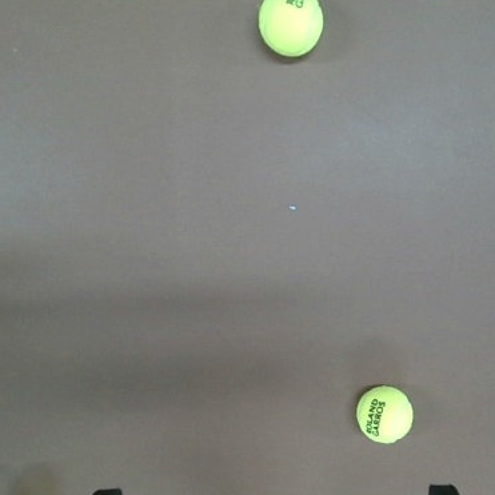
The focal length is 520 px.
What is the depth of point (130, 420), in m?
0.68
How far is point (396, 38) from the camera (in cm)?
58.5
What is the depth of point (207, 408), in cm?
67.3
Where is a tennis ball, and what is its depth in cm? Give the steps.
Position in the image: (288, 15)
Endpoints: (259, 21), (322, 21)
Span in the image = 322 - 259 = 63 px
True span ≈ 6.6 cm
Depth = focal length * true span / span in the image = 520 * 6.6 / 63 = 54.5 cm
